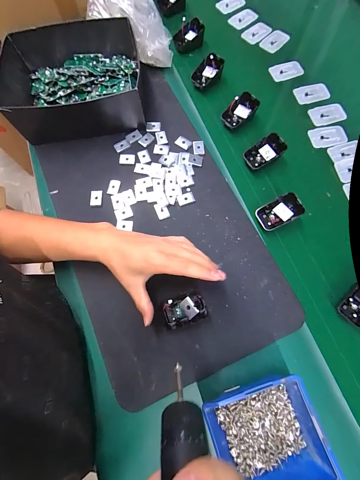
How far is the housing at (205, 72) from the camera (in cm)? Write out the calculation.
Opposite edges: (221, 57), (196, 88)
Real size ≈ 8.5 cm
Size in pixels = √((221 - 196)² + (88 - 57)²) = 40 px
Focal length ≈ 220 px
Depth = focal length × real size / size in pixels = 220 × 8.5 / 40 = 46.8 cm
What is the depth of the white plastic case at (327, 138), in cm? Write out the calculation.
Opposite edges: (309, 141), (345, 132)
Real size ≈ 7.1 cm
Size in pixels = √((345 - 309)² + (141 - 132)²) = 37 px
Depth = focal length × real size / size in pixels = 220 × 7.1 / 37 = 42.2 cm
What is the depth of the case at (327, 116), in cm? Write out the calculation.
Opposite edges: (310, 120), (343, 109)
Real size ≈ 7.1 cm
Size in pixels = √((343 - 310)² + (120 - 109)²) = 35 px
Depth = focal length × real size / size in pixels = 220 × 7.1 / 35 = 44.6 cm
